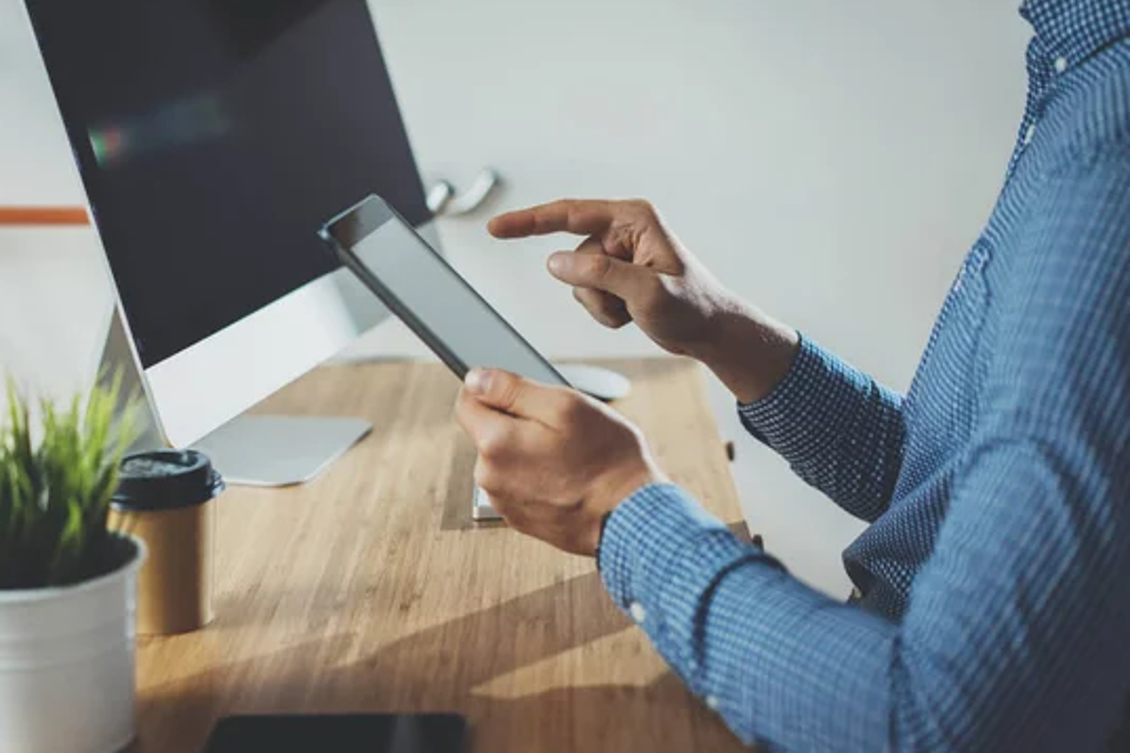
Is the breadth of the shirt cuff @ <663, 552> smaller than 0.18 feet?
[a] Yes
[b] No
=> b
